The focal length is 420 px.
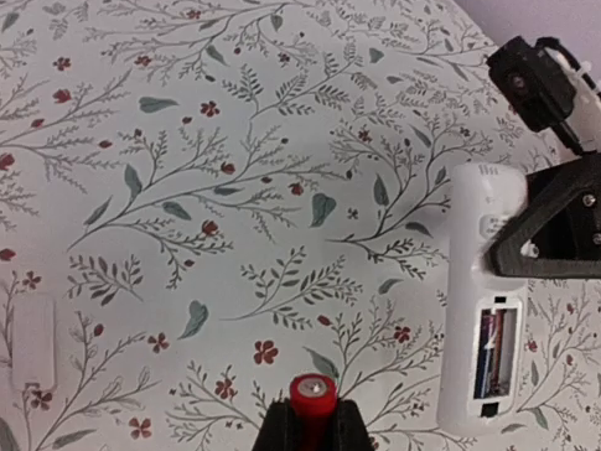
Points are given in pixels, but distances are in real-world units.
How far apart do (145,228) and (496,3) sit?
68.1cm

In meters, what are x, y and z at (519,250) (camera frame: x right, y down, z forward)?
(0.105, 0.013, 0.185)

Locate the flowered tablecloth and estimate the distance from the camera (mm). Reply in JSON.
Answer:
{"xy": [203, 135], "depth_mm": 325}

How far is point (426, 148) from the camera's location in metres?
0.40

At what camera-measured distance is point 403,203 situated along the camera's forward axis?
14.16 inches

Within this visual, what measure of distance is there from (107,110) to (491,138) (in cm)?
40.6

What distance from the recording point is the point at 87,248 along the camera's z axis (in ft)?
0.84

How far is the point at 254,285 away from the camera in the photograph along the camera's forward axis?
0.933 feet

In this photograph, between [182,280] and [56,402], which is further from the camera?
[182,280]

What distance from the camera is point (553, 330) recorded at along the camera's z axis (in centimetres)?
35.4

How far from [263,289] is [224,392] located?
75 millimetres

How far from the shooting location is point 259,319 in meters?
0.28

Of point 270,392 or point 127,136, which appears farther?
point 127,136

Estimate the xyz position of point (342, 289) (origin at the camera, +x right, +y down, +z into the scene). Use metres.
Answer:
(0.030, 0.046, 0.304)

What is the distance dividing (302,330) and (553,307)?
265 millimetres

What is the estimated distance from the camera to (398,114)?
413 mm

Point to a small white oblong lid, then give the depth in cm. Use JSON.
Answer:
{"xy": [32, 341], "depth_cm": 21.8}

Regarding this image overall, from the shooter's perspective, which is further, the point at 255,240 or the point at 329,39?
the point at 329,39

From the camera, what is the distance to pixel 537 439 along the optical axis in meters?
0.29

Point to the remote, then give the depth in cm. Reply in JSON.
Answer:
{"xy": [478, 284], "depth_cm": 19.2}

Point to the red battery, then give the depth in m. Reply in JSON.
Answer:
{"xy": [315, 410], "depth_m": 0.090}
